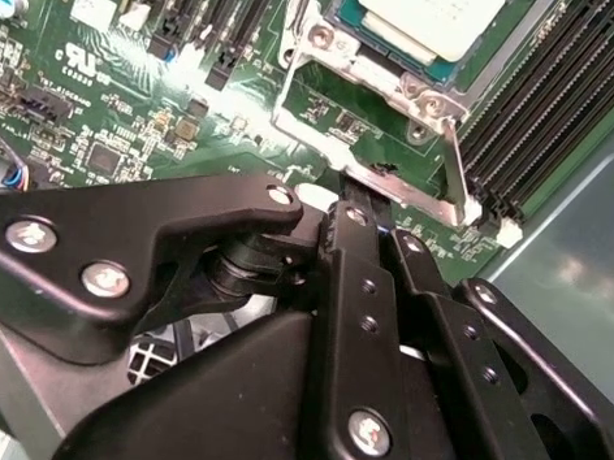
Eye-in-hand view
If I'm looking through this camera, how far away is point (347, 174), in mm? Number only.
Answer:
149
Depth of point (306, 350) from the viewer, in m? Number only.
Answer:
0.081
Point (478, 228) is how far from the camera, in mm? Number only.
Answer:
197
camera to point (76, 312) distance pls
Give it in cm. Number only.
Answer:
6.4
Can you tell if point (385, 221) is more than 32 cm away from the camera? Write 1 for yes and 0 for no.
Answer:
0
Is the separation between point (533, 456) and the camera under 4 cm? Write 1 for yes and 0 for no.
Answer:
0
